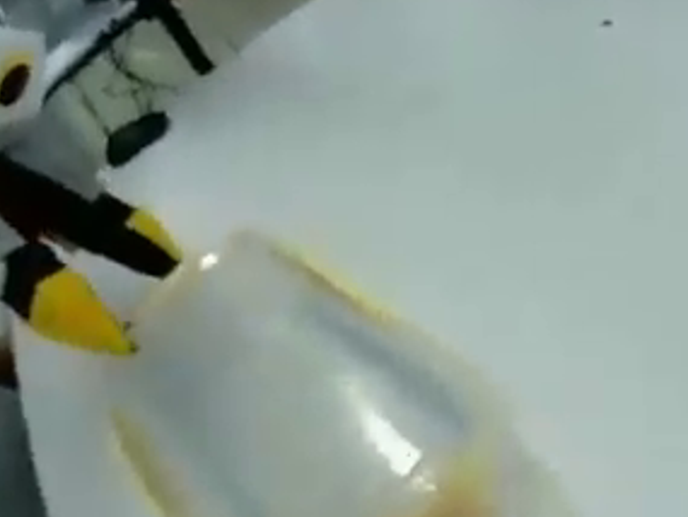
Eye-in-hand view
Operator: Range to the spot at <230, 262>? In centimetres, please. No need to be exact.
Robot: 36 centimetres
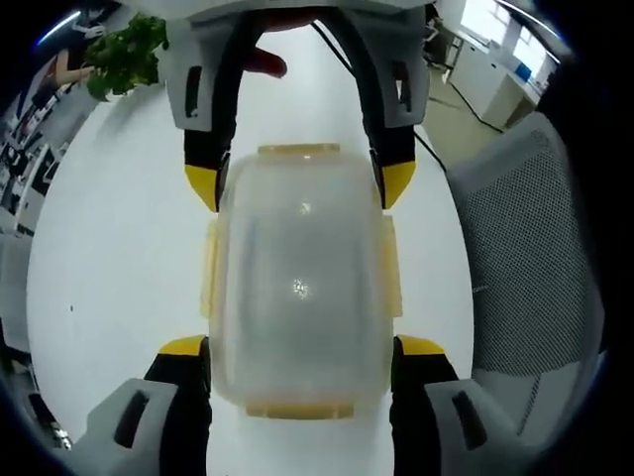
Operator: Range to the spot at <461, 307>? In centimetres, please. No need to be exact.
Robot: 17 centimetres
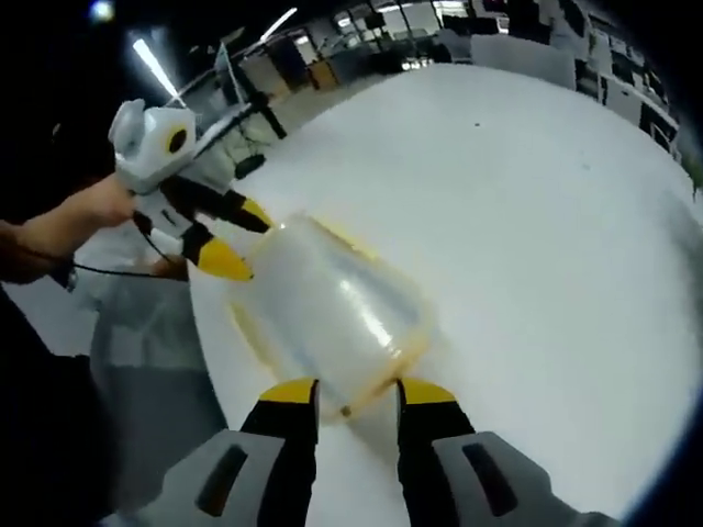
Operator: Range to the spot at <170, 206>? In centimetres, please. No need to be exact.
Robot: 15 centimetres
